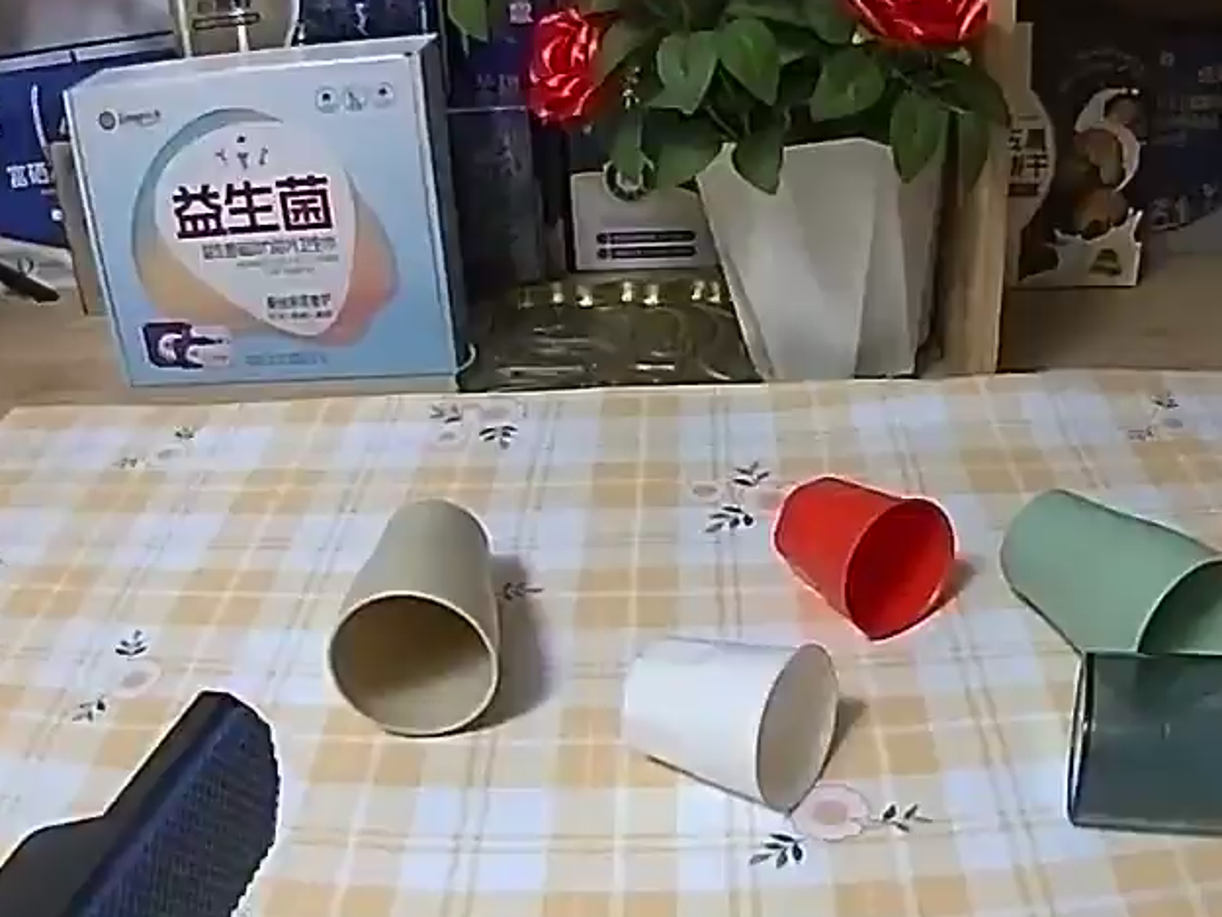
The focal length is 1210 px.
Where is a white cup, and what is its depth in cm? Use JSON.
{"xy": [734, 712], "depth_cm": 42.0}
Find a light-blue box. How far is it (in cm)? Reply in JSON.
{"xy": [266, 202], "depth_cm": 78.6}
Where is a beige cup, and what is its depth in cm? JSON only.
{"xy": [419, 624], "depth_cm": 50.4}
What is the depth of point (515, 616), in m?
0.556
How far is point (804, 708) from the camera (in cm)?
44.9
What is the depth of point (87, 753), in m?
0.453
